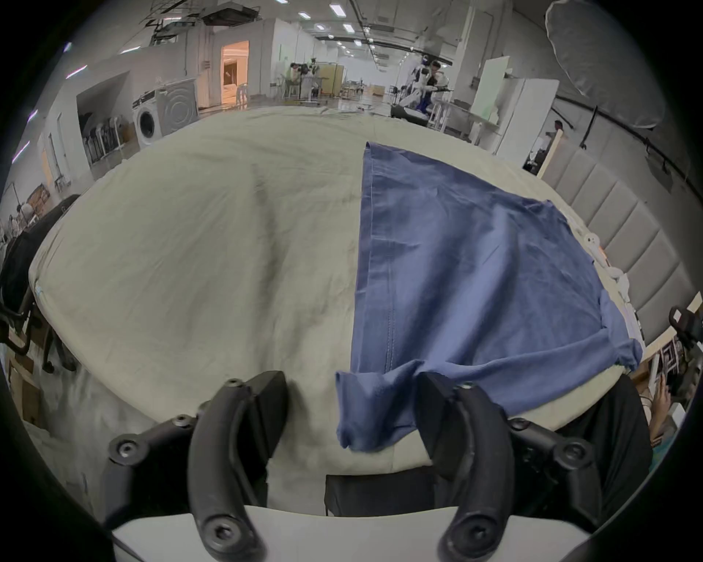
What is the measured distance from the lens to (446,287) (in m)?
0.157

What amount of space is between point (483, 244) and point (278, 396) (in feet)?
0.791

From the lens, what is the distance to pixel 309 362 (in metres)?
0.115

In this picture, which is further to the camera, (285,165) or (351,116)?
(351,116)

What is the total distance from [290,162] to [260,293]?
23.2 cm

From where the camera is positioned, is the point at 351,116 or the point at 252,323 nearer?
the point at 252,323

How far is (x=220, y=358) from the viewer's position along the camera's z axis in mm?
105

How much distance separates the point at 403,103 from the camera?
279.1 cm

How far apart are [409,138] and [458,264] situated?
502 mm

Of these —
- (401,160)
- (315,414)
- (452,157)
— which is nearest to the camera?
(315,414)

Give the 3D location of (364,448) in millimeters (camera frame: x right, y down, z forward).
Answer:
(7, 92, 91)

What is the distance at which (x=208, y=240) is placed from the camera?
0.158 metres

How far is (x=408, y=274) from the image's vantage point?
15.7 centimetres

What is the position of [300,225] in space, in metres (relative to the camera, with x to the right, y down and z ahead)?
(-0.047, -0.052, 0.183)

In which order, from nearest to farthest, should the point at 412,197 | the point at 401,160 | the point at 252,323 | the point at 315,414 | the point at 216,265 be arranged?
the point at 315,414 → the point at 252,323 → the point at 216,265 → the point at 412,197 → the point at 401,160

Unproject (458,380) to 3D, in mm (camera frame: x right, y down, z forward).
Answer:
(76, 70, 126)

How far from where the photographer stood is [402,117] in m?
2.901

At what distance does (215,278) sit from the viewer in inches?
5.38

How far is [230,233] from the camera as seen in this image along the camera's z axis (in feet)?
0.544

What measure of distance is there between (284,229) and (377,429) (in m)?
0.169

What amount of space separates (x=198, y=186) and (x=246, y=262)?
180mm

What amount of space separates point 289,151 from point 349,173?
0.433ft

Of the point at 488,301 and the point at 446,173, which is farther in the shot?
the point at 446,173
